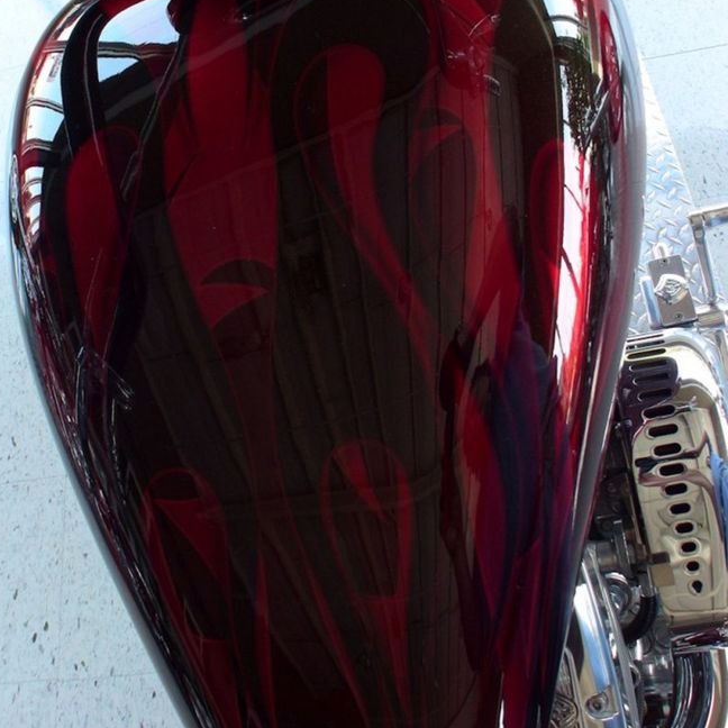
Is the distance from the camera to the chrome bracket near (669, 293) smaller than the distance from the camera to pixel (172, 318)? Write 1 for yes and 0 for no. 0
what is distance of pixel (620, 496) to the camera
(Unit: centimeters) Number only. 128.4
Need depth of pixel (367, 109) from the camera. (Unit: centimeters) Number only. 104.5
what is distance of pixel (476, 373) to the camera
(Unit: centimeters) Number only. 100.0
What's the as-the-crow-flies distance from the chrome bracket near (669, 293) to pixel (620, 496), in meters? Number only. 0.272
